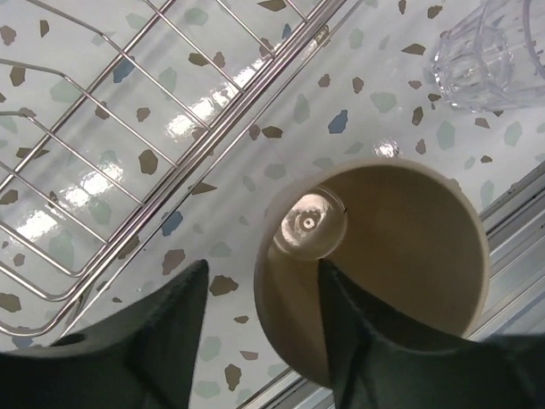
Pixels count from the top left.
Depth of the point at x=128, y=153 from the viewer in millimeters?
228

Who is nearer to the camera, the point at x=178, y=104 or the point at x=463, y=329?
point at x=463, y=329

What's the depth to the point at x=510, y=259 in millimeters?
272

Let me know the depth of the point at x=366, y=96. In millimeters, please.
246

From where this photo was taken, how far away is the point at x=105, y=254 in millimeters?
232

